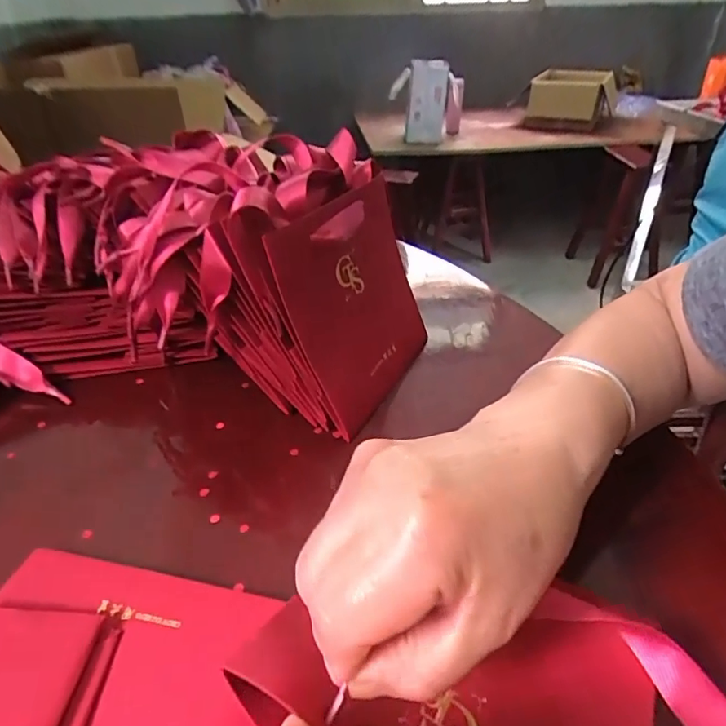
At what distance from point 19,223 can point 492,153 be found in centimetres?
243.5

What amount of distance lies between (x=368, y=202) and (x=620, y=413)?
0.215 metres

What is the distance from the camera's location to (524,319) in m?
0.480

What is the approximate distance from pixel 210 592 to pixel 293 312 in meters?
0.156

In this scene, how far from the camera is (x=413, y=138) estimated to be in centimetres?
269.2

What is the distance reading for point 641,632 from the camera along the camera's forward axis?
0.691ft

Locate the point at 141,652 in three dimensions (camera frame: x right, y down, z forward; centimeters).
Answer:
(-9.6, 12.5, 22.5)

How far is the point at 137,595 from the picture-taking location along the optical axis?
0.246 m

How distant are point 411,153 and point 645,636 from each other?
2.466m

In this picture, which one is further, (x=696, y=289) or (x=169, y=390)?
(x=169, y=390)

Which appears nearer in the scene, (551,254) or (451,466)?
(451,466)

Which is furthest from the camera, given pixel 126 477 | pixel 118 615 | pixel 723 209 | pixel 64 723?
pixel 723 209

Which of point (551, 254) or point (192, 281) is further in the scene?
point (551, 254)

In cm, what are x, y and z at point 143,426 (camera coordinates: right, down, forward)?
(-17.7, 5.1, 42.2)

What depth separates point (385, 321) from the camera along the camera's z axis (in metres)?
0.390

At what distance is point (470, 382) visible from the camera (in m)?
0.498

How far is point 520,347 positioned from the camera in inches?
19.05

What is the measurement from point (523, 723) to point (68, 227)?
435 mm

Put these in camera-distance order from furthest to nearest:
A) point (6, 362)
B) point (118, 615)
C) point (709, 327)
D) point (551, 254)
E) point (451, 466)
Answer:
1. point (551, 254)
2. point (6, 362)
3. point (709, 327)
4. point (118, 615)
5. point (451, 466)

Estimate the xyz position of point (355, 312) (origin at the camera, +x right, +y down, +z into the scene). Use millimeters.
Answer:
(-5, -35, 363)

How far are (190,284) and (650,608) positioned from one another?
0.338m

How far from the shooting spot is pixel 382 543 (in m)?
0.154

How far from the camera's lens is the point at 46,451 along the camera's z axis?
1.353 ft
